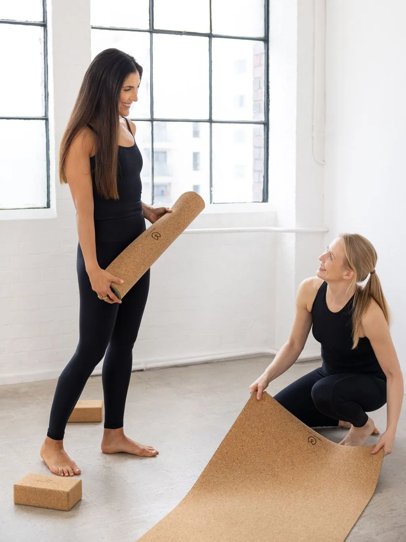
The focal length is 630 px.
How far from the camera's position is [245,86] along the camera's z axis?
4.16 metres

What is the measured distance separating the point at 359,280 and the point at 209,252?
1.65m

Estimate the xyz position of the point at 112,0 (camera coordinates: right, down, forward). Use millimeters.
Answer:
(-533, -1588, 3721)

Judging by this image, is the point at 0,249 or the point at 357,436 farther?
the point at 0,249

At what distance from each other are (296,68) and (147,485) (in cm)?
266

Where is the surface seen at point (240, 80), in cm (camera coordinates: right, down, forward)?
(24, -125, 414)

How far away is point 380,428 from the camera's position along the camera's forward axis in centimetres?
287

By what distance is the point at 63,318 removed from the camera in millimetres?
3639

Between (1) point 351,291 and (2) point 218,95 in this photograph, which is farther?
(2) point 218,95

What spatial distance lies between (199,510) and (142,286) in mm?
859

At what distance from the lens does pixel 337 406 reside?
245 cm

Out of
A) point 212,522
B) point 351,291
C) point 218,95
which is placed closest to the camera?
point 212,522

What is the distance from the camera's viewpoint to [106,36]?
12.3 ft

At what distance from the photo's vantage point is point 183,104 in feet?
13.1

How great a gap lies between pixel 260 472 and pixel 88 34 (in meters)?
2.52

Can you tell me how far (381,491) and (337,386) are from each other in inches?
16.2

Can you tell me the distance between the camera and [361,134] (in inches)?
143

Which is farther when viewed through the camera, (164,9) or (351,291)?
(164,9)

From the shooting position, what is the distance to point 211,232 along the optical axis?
3.94 m

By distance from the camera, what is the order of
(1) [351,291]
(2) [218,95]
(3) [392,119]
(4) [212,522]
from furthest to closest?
(2) [218,95] → (3) [392,119] → (1) [351,291] → (4) [212,522]

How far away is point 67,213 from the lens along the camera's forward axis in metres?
3.57

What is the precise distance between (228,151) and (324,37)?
0.91 meters

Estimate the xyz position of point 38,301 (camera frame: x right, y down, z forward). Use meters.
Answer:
(-0.93, 0.17, 3.57)
